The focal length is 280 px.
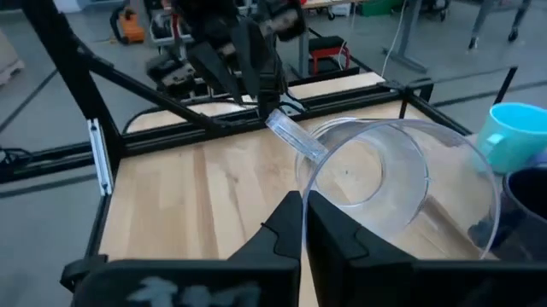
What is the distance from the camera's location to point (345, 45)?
257.2 centimetres

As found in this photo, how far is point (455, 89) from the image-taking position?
242.6 cm

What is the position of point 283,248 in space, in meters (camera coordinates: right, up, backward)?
(0.002, -0.021, -0.061)

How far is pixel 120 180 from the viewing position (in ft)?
1.835

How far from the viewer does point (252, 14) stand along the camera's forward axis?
29.4 cm

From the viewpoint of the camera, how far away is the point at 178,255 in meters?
0.420

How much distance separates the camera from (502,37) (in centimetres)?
331.9

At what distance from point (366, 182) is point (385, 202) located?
0.016 meters

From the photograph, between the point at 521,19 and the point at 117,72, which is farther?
the point at 521,19

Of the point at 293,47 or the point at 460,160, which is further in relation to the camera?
the point at 293,47

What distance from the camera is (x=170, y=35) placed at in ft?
6.311

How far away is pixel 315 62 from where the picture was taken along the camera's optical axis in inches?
103.22

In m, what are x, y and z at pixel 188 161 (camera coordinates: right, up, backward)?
(-0.184, -0.016, -0.591)

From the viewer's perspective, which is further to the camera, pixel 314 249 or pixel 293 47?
pixel 293 47

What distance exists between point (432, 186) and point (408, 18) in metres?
3.188

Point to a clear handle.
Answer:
(294,136)

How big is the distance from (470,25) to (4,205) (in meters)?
5.238

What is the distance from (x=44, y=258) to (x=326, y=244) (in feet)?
5.919
